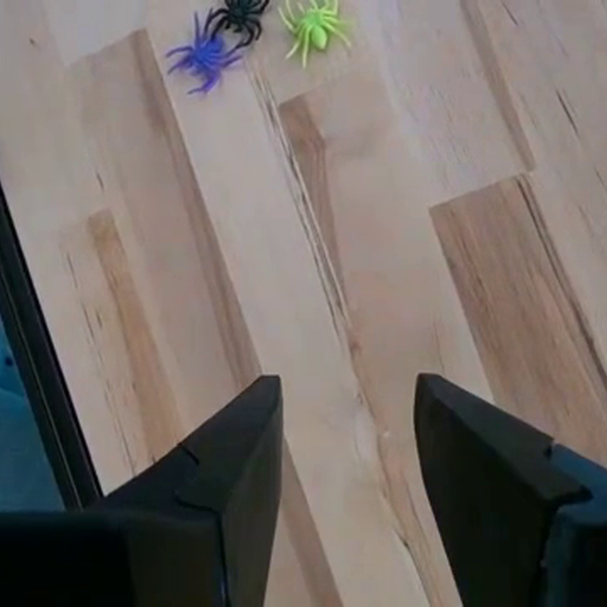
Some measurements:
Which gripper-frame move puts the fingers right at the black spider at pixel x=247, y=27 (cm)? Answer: Left by 3.5 centimetres, up by 8.4 centimetres, forward by 16.5 centimetres.
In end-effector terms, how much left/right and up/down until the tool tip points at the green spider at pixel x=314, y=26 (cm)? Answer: Left by 0.6 centimetres, up by 8.4 centimetres.
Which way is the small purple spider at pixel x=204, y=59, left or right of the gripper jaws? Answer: Left.
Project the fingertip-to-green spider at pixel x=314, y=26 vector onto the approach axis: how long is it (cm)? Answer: 15.6 centimetres.
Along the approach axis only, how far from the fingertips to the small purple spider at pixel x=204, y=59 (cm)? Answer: 16.5 centimetres.
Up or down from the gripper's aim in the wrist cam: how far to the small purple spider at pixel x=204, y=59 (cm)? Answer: Up by 7.2 centimetres.
